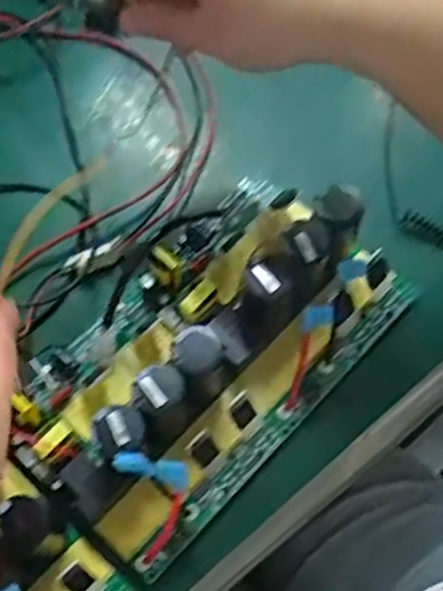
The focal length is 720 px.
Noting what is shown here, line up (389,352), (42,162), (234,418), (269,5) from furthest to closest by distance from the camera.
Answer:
(42,162), (389,352), (234,418), (269,5)

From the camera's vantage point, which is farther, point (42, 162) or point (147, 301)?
point (42, 162)

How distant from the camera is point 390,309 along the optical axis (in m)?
0.46

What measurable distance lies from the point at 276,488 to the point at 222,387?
0.228 ft

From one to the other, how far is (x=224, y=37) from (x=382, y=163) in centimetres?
14.9

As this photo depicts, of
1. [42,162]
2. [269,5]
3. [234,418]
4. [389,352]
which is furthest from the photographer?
[42,162]

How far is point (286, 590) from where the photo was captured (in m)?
0.60

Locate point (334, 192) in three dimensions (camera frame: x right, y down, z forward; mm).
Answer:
(67, -59, 444)

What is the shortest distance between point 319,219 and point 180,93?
6.52 inches

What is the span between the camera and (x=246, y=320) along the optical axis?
45.0 cm

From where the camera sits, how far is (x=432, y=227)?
1.602 feet

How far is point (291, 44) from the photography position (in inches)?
14.53

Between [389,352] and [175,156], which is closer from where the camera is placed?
[389,352]

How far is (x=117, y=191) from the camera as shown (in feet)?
1.66

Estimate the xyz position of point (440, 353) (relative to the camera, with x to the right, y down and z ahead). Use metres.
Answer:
(0.141, 0.039, 0.469)

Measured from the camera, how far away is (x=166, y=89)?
1.742 feet

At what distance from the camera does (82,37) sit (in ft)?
1.79

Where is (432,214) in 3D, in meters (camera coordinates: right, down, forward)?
(0.136, -0.050, 0.485)

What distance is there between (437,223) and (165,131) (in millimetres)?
195

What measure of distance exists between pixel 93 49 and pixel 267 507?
345 mm

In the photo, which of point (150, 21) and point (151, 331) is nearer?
point (150, 21)

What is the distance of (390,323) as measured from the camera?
1.507 feet

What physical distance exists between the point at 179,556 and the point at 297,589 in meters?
0.25
